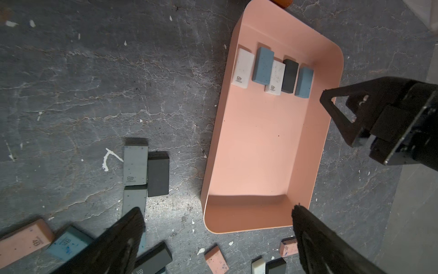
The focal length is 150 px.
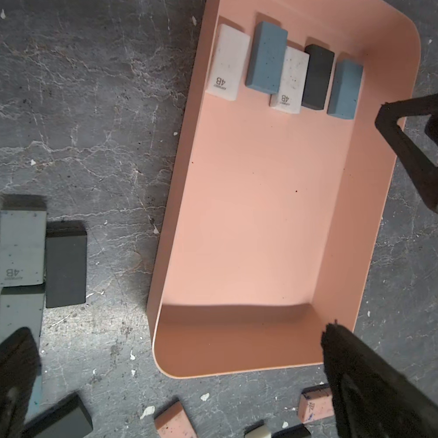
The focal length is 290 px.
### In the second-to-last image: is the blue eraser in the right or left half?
right

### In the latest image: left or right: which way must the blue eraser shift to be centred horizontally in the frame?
left

